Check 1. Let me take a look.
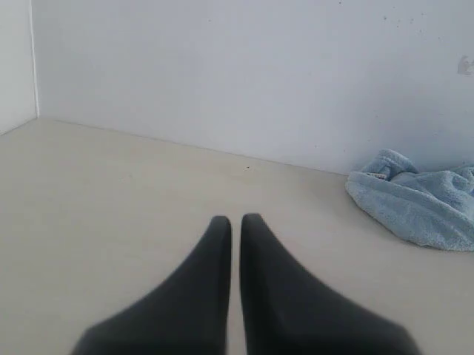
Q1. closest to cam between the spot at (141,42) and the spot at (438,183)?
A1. the spot at (438,183)

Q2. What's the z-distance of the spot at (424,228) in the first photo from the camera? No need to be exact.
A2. 0.51 m

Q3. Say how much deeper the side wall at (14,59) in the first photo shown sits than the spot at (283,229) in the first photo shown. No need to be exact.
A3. 0.12 m

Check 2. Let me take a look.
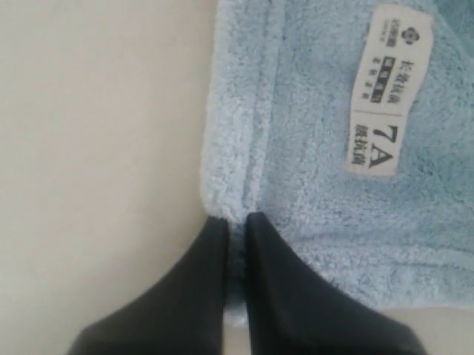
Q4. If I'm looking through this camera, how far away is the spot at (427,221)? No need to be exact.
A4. 0.13 m

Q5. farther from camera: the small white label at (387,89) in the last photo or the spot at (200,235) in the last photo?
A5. the small white label at (387,89) in the last photo

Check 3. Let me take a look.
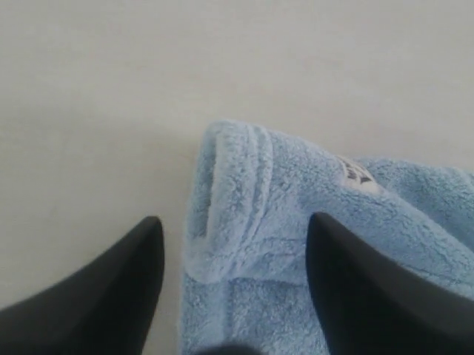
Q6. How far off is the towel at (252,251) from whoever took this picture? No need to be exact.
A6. 0.14 m

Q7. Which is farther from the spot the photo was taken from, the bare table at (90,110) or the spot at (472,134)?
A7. the spot at (472,134)

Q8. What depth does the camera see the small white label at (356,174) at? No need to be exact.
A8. 0.15 m

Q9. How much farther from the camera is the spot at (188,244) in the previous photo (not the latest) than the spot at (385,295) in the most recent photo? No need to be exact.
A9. 0.05 m

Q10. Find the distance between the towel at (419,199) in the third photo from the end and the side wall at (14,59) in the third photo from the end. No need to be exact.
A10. 0.68 m

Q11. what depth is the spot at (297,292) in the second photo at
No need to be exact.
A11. 0.07 m

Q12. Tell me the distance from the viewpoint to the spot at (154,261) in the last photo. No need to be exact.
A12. 0.11 m

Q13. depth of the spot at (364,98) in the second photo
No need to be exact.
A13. 0.13 m

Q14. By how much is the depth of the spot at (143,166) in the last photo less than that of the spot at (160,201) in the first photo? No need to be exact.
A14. 0.34 m

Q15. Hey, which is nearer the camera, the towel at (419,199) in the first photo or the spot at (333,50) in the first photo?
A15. the towel at (419,199) in the first photo

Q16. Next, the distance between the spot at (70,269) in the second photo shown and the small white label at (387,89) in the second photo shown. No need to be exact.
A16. 0.12 m

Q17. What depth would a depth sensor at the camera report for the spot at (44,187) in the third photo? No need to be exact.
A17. 0.16 m

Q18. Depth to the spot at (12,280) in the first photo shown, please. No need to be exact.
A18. 0.35 m

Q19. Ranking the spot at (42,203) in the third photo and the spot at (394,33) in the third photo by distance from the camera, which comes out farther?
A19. the spot at (394,33) in the third photo

